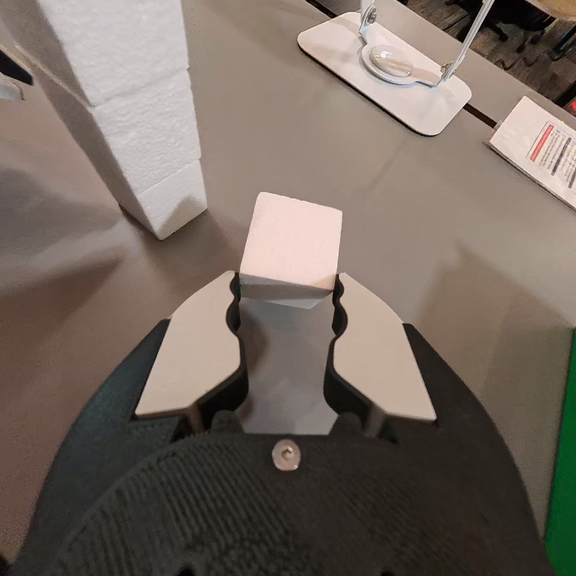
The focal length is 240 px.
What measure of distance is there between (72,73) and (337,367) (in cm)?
13.6

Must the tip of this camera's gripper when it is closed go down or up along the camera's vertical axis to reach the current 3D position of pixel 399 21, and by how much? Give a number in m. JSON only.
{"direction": "up", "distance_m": 0.431}

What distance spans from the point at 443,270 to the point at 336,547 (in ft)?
0.79

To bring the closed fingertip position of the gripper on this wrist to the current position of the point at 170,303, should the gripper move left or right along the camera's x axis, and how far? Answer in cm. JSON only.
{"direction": "left", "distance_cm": 8.2}

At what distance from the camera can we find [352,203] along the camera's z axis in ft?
0.77

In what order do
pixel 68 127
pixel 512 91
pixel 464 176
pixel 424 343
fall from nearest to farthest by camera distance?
pixel 424 343
pixel 68 127
pixel 464 176
pixel 512 91

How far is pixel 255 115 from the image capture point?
25.5 cm

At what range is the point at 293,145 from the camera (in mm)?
250

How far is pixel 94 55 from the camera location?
8.5cm

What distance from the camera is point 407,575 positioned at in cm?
3.7

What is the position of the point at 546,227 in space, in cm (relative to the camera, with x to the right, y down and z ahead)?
(29.8, -7.0, 27.8)

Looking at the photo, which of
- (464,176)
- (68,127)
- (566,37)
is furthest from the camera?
(566,37)

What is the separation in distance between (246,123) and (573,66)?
406.5 cm

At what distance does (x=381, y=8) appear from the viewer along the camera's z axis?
40.3 centimetres

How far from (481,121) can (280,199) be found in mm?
387

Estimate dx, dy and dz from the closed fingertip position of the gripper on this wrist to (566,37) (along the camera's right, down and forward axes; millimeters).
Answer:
(2810, -2522, 2289)

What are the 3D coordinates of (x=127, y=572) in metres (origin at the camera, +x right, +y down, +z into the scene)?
(-0.024, 0.043, 0.037)

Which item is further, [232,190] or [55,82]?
[232,190]

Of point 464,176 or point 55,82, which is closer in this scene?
point 55,82

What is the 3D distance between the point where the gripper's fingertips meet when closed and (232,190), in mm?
116

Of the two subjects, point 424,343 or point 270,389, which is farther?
point 270,389

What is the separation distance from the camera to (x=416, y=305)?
208mm

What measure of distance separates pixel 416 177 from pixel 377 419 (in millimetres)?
284

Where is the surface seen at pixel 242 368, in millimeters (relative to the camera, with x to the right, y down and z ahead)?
(-14, 25, 74)

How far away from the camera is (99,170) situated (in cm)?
15.3

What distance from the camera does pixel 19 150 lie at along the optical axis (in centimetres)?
18.9

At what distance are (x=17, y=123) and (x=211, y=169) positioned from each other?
0.511ft
